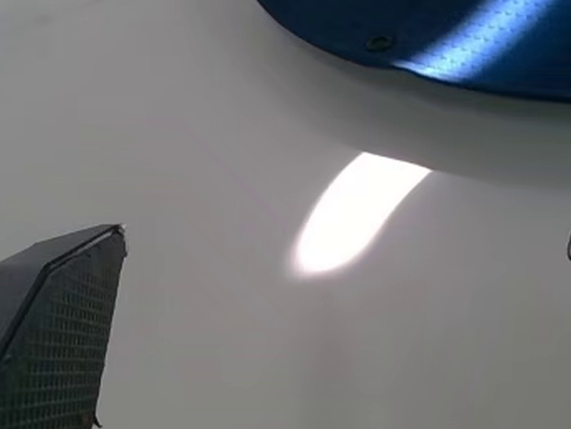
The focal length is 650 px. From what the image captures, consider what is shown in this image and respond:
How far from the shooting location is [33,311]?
69 millimetres

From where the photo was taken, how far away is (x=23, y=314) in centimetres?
6.8

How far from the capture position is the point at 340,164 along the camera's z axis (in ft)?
0.76

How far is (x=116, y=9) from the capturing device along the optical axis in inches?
12.83
